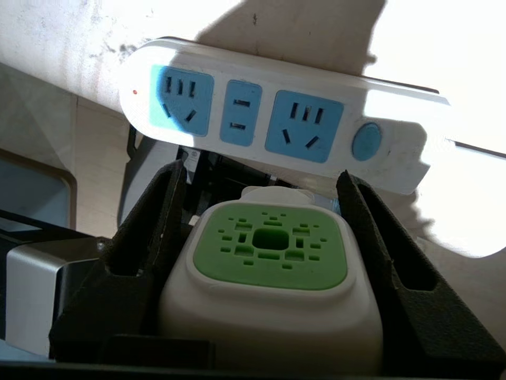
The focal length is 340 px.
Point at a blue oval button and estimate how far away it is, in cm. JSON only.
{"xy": [368, 135], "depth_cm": 19.0}
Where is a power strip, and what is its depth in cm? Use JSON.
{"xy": [305, 119], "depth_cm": 19.2}
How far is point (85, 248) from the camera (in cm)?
36.4
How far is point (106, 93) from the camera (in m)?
0.243
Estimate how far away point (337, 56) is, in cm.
20.2
